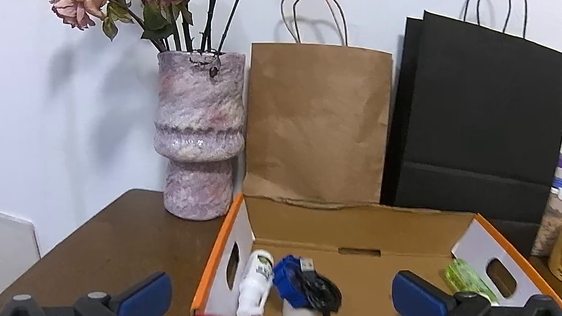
Toward the creased brown paper bag at (317, 125): must the mottled pink-purple glazed vase shift left or right in the frame?
Right

In image coordinates, must the white plastic bottle move up or down to reach the mottled pink-purple glazed vase?
Up

To reach the white plastic bottle, which vertical direction in the picture must the creased brown paper bag at (317, 125) travel?
Down

In the robot's view, is the mottled pink-purple glazed vase narrower than 9 inches?
Yep

